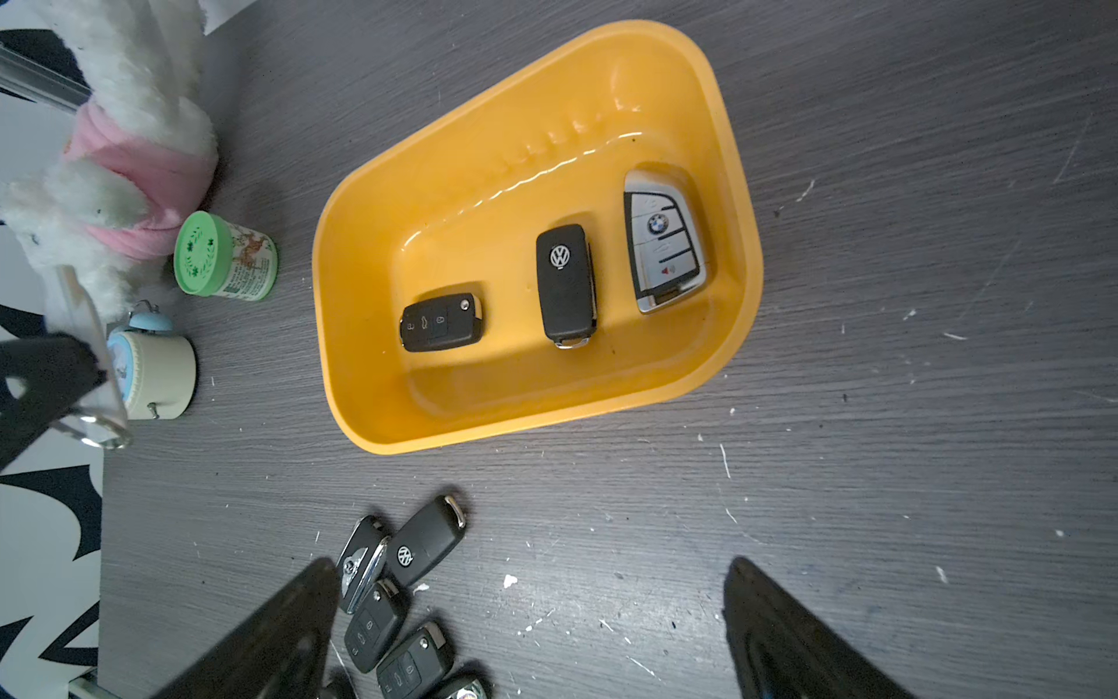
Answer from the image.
(1) Judging by the image, how wide do you think the black flip key at (441, 322) is? Measure in cm. Just the number.
Solution: 3.4
(2) Please check if the black badged key at (566, 284)'s width goes beyond 2 cm.
Solution: yes
(3) Next, the distance between the silver-edged fob at (664, 242) and the black flip key at (441, 322). Measure in cm. Just the number.
Solution: 14.9
(4) How long is the black badged key at (566, 284) in actual size? Measure in cm. Just the number.
Solution: 6.6
(5) Estimate how far from the lens the black badged key at (566, 284) is. Measure in cm. Just the number.
Solution: 23.1
(6) How do the black flip key at (441, 322) and the silver-edged fob compare, which is closer to the camera?
Solution: silver-edged fob
